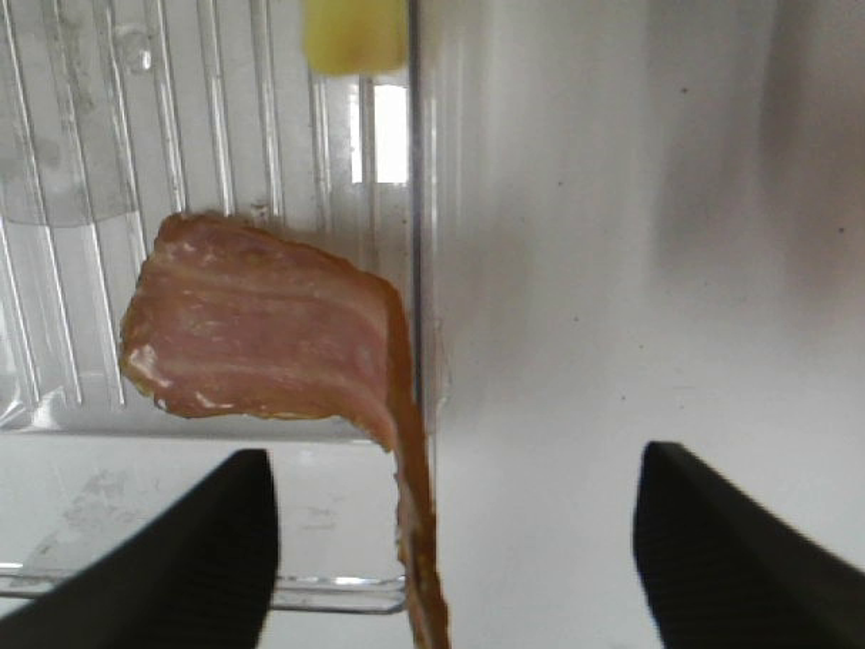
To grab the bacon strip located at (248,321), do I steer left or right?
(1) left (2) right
1

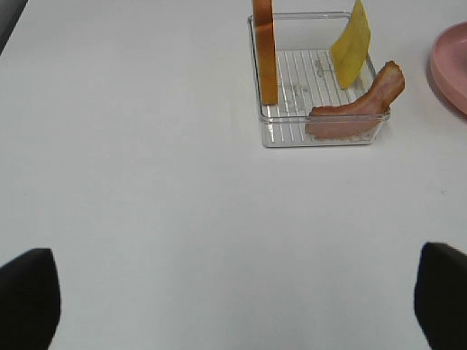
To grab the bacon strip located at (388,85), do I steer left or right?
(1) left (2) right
2

